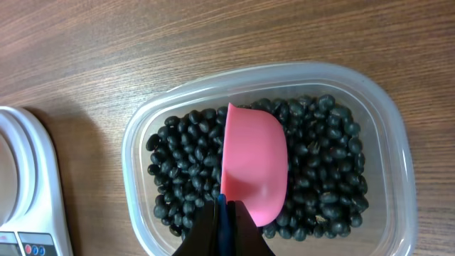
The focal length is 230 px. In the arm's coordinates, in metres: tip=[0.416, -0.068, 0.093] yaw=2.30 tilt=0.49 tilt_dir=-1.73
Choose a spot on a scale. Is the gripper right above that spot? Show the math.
Scale: at (28, 192)
Spot straight below the gripper: (240, 193)
Gap right in the image ~ -0.264 m
Gap up in the image ~ -0.049 m
Image right, in the arm's axes = (cos(yaw), sin(yaw)) = (cos(2.30), sin(2.30)) = (-0.666, 0.746)
Image up, in the arm's axes = (-sin(yaw), cos(yaw)) = (-0.746, -0.666)
Move = gap right * image right + gap up * image up = -0.264 * (-0.666, 0.746) + (-0.049) * (-0.746, -0.666) = (0.212, -0.164) m
Goal = tip + move = (0.416, -0.068) + (0.212, -0.164) = (0.628, -0.232) m
Distance to move = sqrt(0.212**2 + (-0.164)**2) = 0.268 m
Lined up (within 0.02 m)? 0.268 >= 0.02, so no
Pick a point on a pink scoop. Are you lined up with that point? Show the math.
Pink scoop: at (255, 167)
Spot straight below the gripper: (240, 193)
Gap right in the image ~ 0.006 m
Gap up in the image ~ 0.012 m
Image right, in the arm's axes = (cos(yaw), sin(yaw)) = (cos(2.30), sin(2.30)) = (-0.666, 0.746)
Image up, in the arm's axes = (-sin(yaw), cos(yaw)) = (-0.746, -0.666)
Move = gap right * image right + gap up * image up = 0.006 * (-0.666, 0.746) + 0.012 * (-0.746, -0.666) = (-0.013, -0.004) m
Goal = tip + move = (0.416, -0.068) + (-0.013, -0.004) = (0.403, -0.072) m
Distance to move = sqrt((-0.013)**2 + (-0.004)**2) = 0.014 m
Lined up (within 0.02 m)? 0.014 < 0.02, so yes
